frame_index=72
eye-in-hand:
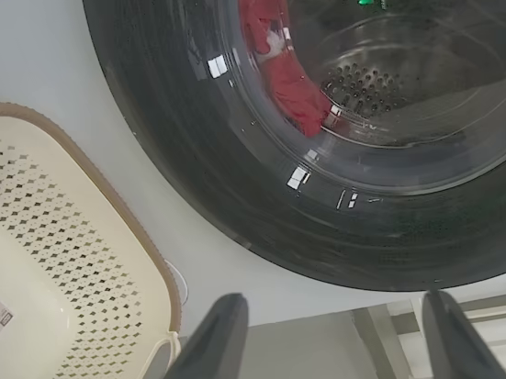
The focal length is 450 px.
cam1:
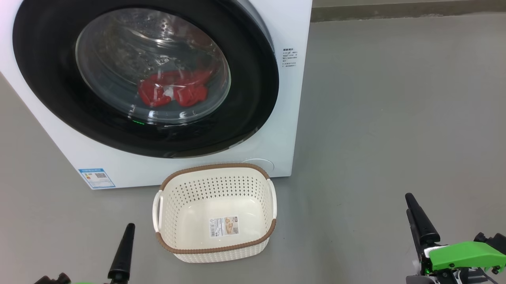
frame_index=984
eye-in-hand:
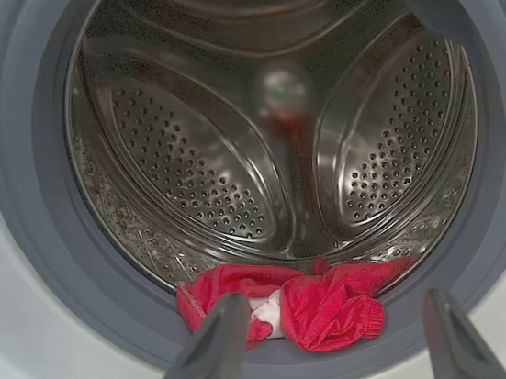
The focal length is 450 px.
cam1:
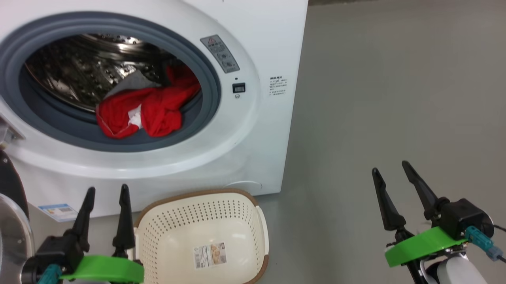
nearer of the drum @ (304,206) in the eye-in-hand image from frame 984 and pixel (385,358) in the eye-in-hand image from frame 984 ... pixel (385,358) in the eye-in-hand image from frame 984
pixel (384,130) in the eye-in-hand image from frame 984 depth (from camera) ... 60 cm
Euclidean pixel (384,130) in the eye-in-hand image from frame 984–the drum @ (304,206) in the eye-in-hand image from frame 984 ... 16 cm
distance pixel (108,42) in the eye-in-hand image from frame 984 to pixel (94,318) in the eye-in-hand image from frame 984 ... 41 cm
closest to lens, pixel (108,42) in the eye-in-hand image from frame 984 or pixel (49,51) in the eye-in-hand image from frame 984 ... pixel (49,51) in the eye-in-hand image from frame 984
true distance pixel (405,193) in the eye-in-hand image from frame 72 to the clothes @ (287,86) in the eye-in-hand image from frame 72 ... 17 cm
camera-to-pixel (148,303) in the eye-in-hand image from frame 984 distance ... 35 cm
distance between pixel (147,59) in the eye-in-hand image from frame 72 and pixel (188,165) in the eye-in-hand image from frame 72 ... 10 cm
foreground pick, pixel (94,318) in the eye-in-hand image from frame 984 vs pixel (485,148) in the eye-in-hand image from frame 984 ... pixel (485,148) in the eye-in-hand image from frame 984
